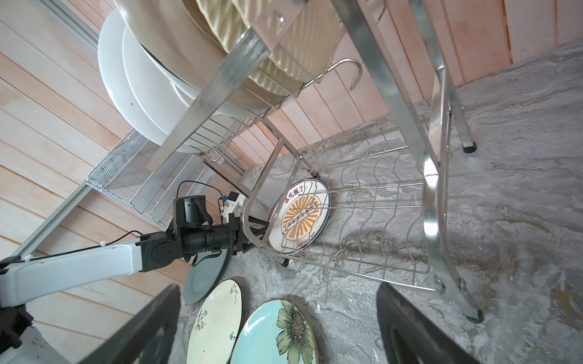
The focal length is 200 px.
The point at column 403, row 261 is at a depth of 11.8 inches.
The camera's distance to the point at column 411, row 126 comes out to 6.4 inches.
The point at column 199, row 234 sits 18.1 inches from the camera.
How much farther the point at column 49, row 209 is than the point at column 215, row 343 from the camera: 6.1 inches.
The point at column 215, row 343 lies at a distance from the point at column 199, row 234 of about 9.3 inches.
Measured in 3D, the distance from the point at column 421, row 291 to the point at column 403, row 261 is 1.6 inches.
